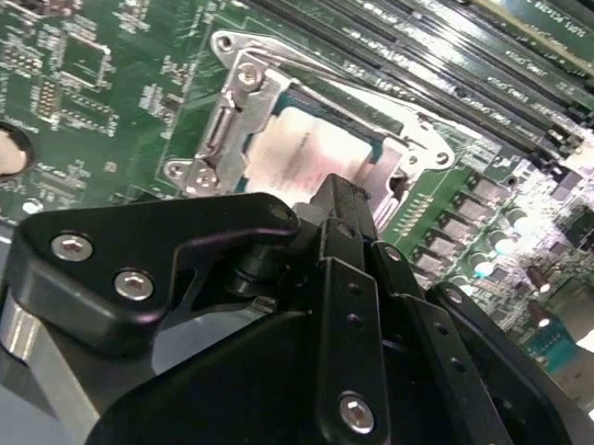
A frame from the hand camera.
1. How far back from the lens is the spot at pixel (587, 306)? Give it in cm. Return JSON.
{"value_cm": 18.7}
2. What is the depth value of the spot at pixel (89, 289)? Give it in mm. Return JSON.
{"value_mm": 66}
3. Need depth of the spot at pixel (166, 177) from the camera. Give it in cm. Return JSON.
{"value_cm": 18.7}
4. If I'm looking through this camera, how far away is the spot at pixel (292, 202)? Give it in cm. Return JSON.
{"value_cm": 18.0}
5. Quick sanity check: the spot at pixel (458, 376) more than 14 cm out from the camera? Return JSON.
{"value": false}
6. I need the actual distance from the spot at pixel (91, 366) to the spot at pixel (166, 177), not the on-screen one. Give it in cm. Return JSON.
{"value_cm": 12.9}
